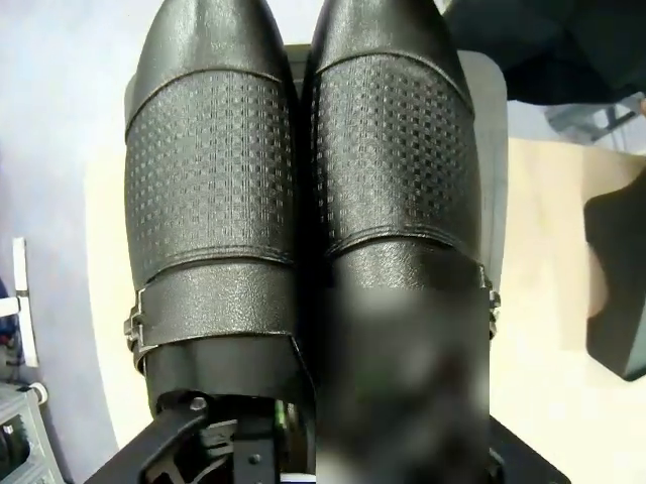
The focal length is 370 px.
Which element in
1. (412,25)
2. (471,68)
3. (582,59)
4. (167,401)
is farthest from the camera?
(582,59)

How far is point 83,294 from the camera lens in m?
1.116

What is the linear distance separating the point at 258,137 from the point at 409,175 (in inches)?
1.98

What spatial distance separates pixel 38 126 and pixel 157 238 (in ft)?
5.044

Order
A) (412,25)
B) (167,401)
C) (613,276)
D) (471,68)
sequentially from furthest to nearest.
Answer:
(613,276) → (471,68) → (412,25) → (167,401)

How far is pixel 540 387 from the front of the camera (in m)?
0.306

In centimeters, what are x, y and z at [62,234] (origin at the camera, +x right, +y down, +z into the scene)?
(-95.7, -4.8, 110.7)

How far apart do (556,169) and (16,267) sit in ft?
5.363

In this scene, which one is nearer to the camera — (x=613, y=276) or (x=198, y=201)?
(x=198, y=201)

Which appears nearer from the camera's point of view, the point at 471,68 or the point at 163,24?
the point at 163,24

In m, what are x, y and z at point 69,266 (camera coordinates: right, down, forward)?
(-0.923, 0.070, 1.110)

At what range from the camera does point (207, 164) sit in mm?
110

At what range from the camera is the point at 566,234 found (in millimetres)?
311

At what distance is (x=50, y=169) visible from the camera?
1.101 meters

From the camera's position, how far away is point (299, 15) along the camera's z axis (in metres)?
1.073

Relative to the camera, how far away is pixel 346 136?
0.118m

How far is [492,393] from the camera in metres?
0.302

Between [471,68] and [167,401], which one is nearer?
[167,401]

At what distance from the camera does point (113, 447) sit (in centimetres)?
112.9

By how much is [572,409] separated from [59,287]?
1.486 m

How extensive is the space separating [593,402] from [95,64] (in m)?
1.694

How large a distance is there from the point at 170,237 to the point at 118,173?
222mm

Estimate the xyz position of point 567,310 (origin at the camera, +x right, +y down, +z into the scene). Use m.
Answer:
(0.248, 0.063, 0.310)
